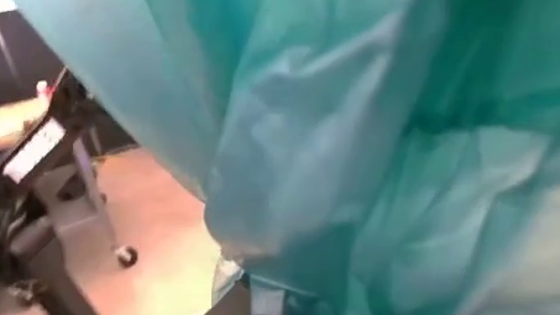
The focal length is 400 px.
<question>Say which is more distant from the camera: the point at x=42, y=77 or the point at x=195, y=304.</question>
<answer>the point at x=42, y=77</answer>
<question>Compute the depth of the point at x=78, y=227 in camera coordinates. No need to be exact.</question>
<answer>about 2.3 m</answer>
<question>I want to know how far the point at x=50, y=62 is from the camera. No need to be exact.</question>
<answer>about 3.9 m</answer>
